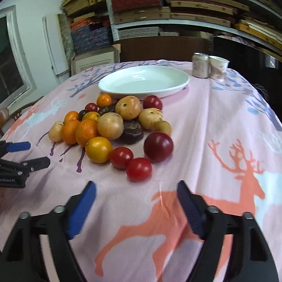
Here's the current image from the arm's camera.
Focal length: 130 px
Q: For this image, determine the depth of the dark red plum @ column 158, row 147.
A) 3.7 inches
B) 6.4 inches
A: B
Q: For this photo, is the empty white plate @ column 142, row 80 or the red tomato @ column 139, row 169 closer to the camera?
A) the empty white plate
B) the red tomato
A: B
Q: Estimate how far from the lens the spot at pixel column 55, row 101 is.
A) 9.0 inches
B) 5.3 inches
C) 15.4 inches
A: C
